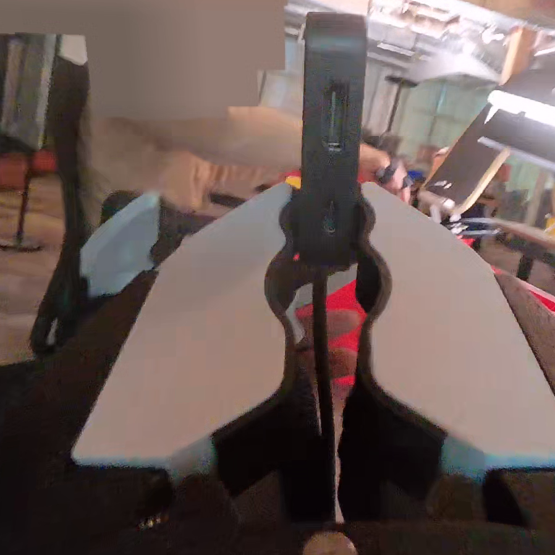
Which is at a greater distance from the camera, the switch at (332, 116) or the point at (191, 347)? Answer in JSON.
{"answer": "switch at (332, 116)"}

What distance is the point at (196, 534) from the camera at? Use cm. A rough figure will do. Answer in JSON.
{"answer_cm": 6}

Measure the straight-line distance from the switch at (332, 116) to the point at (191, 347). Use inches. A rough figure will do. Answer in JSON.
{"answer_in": 2}

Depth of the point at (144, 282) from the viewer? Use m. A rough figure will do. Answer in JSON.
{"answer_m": 0.10}

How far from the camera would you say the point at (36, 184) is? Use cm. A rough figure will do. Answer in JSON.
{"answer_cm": 410}

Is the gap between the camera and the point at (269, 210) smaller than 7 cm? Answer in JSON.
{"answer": false}

